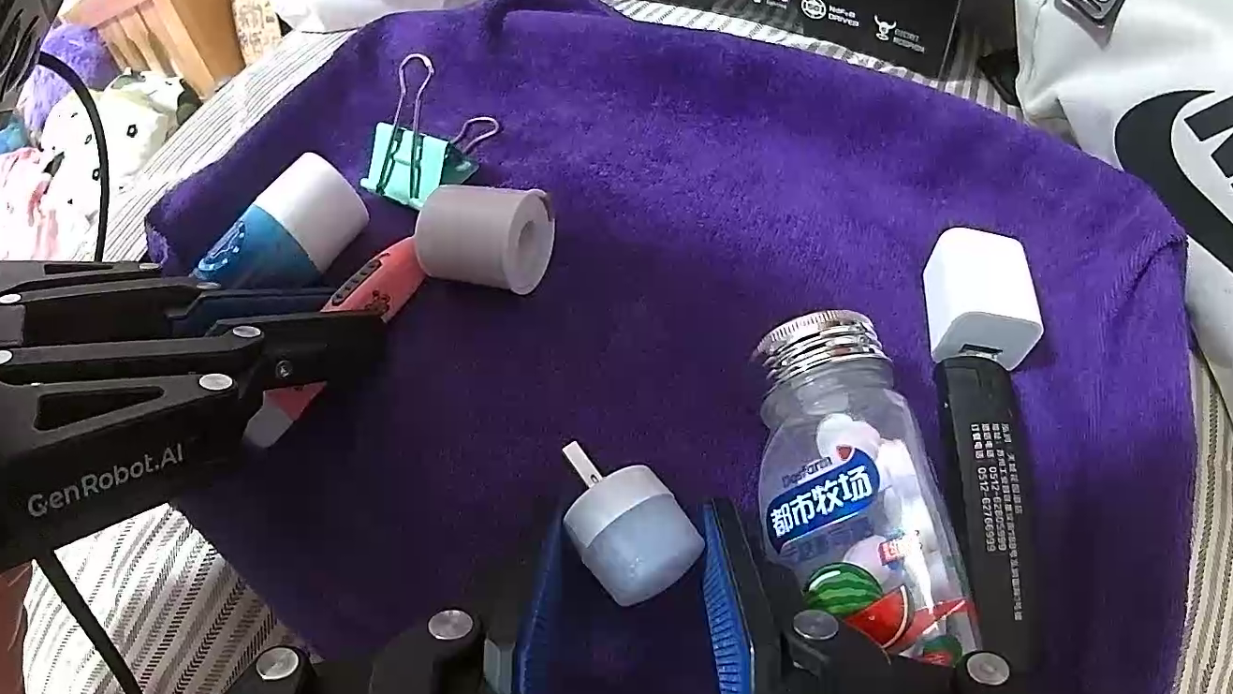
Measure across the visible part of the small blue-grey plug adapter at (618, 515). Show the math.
True span: about 2.2 cm
Edges: (576, 550), (661, 482)
Span in the image = sqrt((661 - 576)^2 + (550 - 482)^2) = 109 px
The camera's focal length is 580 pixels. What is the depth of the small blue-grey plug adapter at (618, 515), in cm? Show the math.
Depth = focal length * true span / span in the image = 580 * 2.2 / 109 = 11.7 cm
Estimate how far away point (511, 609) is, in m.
0.080
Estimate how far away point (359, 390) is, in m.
0.152
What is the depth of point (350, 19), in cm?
28.2
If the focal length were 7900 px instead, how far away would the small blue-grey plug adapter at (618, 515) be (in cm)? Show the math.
Depth = focal length * true span / span in the image = 7900 * 2.2 / 109 = 159.4 cm
